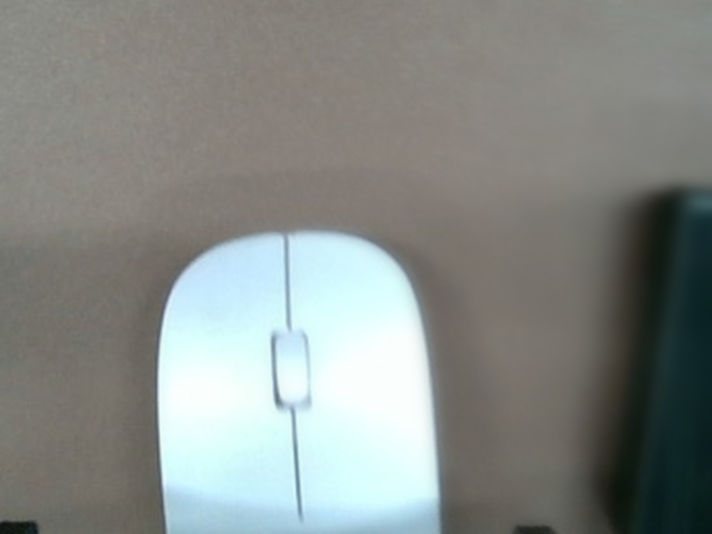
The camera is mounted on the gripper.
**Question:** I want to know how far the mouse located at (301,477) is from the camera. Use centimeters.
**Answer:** Around 15.6 cm

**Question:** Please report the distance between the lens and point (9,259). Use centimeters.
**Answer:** Around 17.6 cm

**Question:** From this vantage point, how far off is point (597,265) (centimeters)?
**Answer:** Around 17.6 cm

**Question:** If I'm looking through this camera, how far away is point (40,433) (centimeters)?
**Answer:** Around 18.0 cm

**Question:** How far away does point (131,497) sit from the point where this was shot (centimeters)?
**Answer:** Around 18.2 cm

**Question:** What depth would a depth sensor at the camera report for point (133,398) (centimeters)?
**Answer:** Around 17.9 cm

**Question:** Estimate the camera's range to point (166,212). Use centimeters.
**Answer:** Around 17.5 cm

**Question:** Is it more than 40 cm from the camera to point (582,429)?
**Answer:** No

